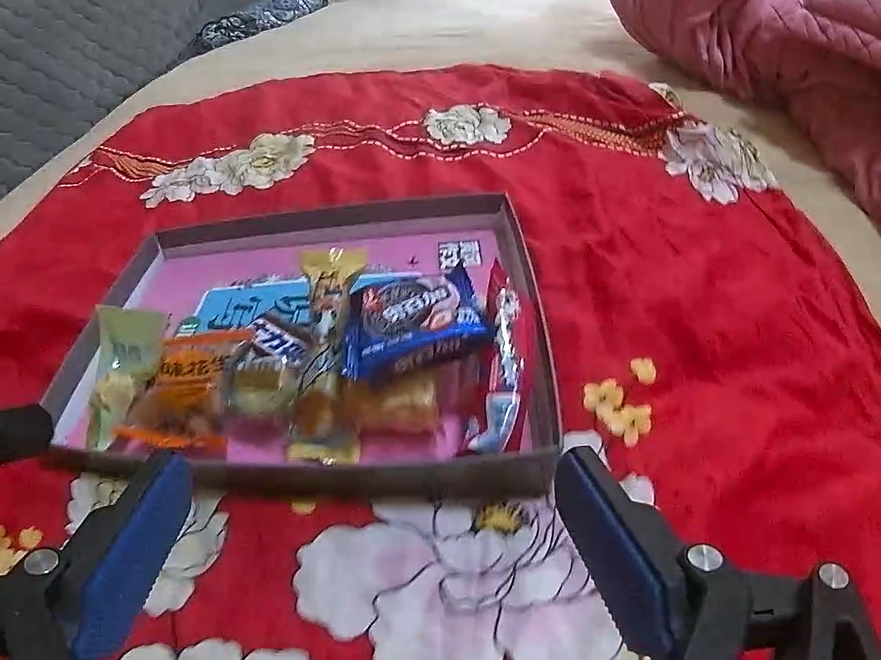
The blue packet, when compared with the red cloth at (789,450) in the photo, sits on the left.
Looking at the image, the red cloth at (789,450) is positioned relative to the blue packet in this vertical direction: down.
